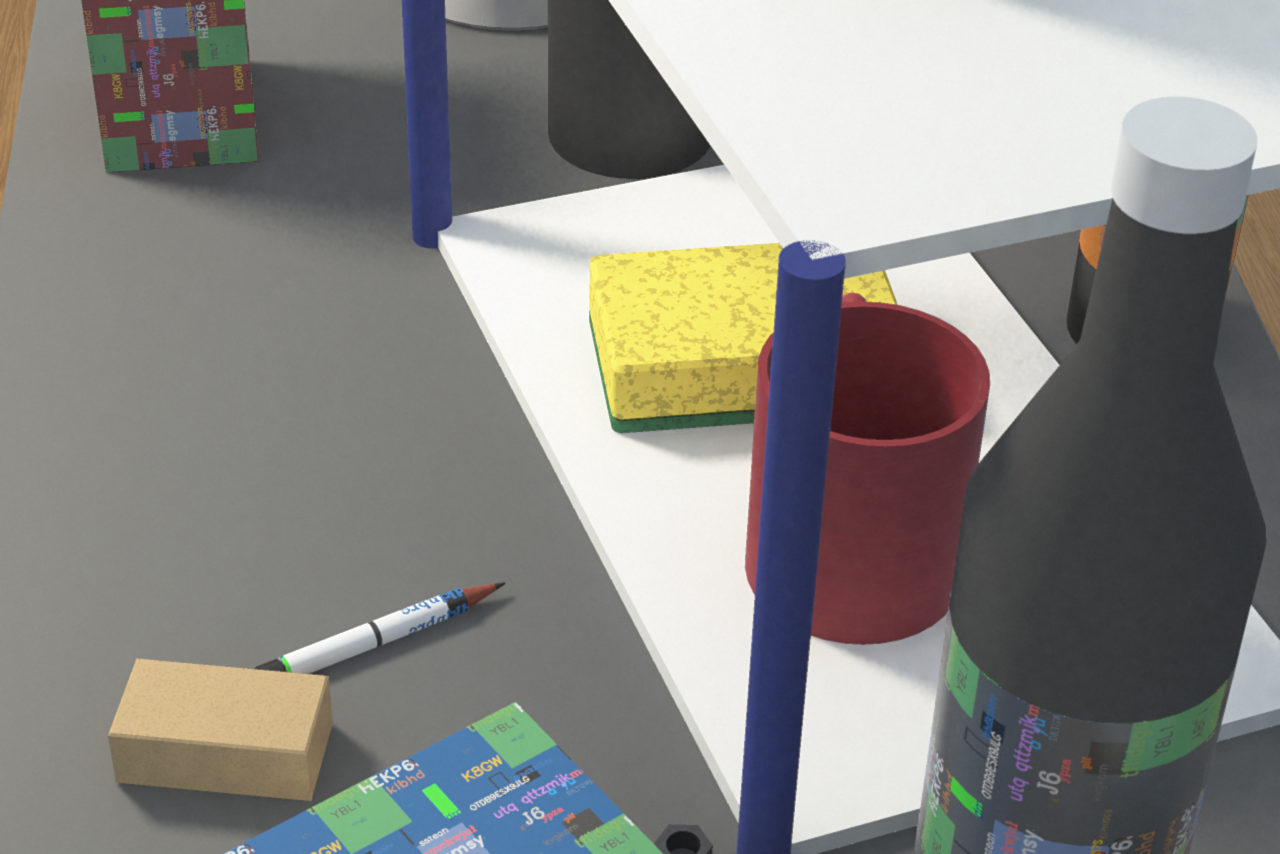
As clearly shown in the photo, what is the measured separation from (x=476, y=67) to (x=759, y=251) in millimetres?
236

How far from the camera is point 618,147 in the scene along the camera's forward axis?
1.05 meters

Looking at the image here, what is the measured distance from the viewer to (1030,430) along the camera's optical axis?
0.60 m

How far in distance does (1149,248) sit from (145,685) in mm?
385

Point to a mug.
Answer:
(887,482)

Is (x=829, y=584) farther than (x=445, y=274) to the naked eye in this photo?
No

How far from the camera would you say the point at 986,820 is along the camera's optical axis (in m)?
0.65

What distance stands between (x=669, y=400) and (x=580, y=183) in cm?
18.2

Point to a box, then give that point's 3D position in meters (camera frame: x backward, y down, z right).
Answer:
(221, 729), at (-0.775, 0.096, -0.133)

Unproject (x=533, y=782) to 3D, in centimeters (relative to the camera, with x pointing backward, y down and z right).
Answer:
(-75.3, 11.0, -3.3)

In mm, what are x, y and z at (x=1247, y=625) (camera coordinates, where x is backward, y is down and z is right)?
(-843, 69, 210)

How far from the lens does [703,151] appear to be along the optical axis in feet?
3.52

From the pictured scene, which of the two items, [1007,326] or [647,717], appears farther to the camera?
[1007,326]

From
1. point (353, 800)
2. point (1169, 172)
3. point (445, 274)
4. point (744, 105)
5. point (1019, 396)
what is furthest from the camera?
point (445, 274)

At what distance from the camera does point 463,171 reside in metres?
1.06

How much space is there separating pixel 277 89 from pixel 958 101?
50.9cm

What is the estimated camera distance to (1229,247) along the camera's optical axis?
1.819ft

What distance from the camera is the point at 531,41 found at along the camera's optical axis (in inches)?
45.19

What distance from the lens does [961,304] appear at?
982 mm
